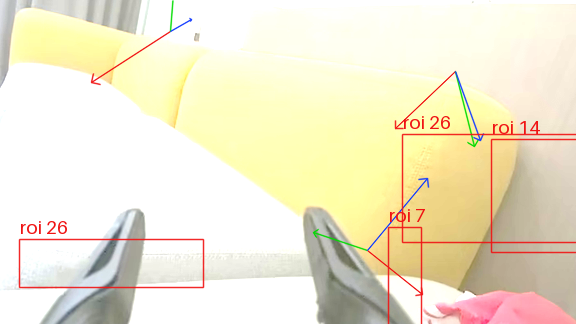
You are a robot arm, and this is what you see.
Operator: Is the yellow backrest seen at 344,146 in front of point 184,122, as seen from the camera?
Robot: Yes
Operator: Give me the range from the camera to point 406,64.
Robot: Depth: 45.6 inches.
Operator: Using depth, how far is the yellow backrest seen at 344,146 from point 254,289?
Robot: Roughly 18.4 inches.
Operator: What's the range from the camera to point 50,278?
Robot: Somewhere near 16.7 inches.
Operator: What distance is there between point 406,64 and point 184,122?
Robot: Looks like 31.4 inches.
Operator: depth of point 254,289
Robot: I'd say 17.1 inches.
